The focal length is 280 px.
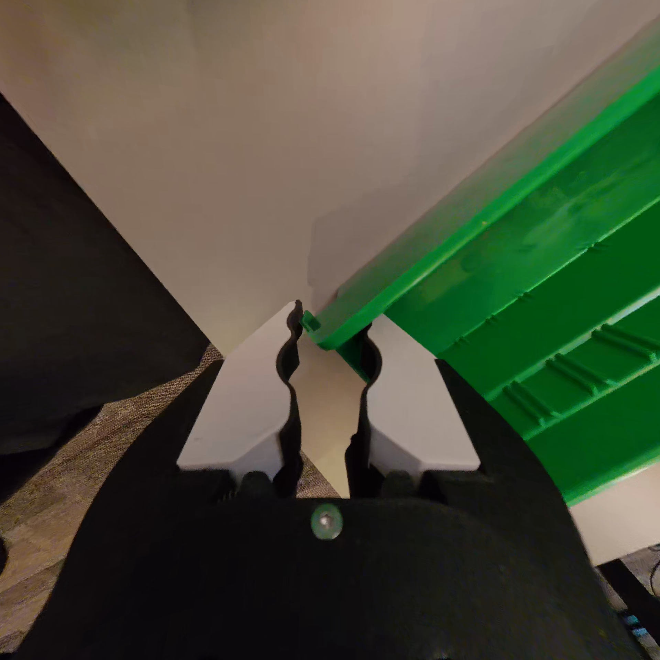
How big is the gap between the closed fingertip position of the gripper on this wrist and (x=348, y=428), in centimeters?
10.7

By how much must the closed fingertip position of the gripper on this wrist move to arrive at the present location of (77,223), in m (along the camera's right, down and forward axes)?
(-0.161, -0.053, 0.024)

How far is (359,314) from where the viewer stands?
95 mm

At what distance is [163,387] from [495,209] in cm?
108.7

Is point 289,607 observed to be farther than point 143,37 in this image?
No

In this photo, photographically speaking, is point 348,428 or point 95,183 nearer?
point 95,183

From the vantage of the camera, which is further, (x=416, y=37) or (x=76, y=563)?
(x=416, y=37)

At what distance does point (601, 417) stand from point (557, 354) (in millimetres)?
36

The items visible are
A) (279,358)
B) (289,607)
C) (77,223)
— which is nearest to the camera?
(289,607)

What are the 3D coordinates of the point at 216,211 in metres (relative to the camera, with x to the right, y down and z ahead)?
(-0.064, -0.067, 0.155)

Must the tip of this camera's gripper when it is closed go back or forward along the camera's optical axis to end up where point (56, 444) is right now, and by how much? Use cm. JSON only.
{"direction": "forward", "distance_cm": 17.0}

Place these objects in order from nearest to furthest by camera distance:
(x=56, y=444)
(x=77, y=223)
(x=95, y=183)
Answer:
(x=95, y=183) < (x=77, y=223) < (x=56, y=444)

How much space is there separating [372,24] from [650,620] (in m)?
1.66

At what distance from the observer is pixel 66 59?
13.0cm

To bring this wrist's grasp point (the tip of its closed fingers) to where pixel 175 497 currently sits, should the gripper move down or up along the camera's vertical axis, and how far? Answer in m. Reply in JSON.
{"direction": "down", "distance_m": 0.049}

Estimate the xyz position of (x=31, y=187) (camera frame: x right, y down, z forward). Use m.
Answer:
(-0.178, -0.085, 0.166)

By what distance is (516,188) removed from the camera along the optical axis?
0.251 feet

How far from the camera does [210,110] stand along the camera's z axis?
0.14 metres

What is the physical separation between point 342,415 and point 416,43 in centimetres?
21.5

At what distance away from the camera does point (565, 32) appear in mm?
132

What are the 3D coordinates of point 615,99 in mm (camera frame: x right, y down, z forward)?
(72, -58, 70)

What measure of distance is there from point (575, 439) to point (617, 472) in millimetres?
16

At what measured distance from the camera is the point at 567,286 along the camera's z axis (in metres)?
0.16

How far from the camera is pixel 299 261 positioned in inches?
6.54

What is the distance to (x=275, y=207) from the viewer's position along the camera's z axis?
0.15m

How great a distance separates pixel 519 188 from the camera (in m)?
0.08

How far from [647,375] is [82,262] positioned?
316mm
